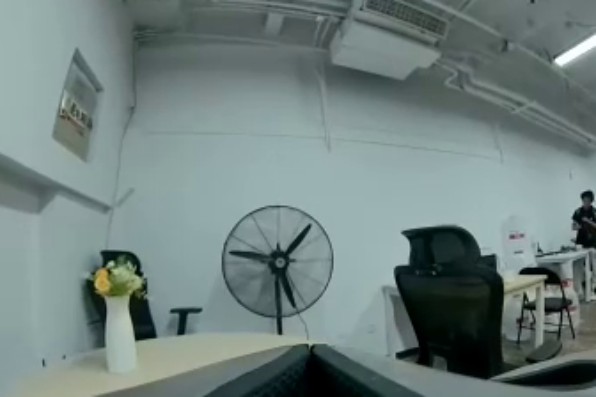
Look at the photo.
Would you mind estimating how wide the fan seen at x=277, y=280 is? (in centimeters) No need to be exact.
81
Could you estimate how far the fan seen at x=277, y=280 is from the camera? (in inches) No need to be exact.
75
